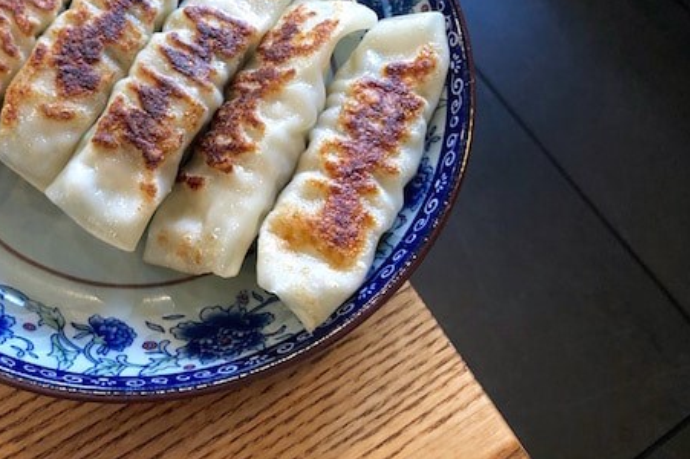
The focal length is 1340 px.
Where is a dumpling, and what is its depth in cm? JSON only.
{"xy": [355, 169], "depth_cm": 40.9}
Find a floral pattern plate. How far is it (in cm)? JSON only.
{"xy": [2, 224], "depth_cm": 42.9}
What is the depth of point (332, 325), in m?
0.385
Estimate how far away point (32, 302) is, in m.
0.414
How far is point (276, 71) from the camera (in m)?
0.433
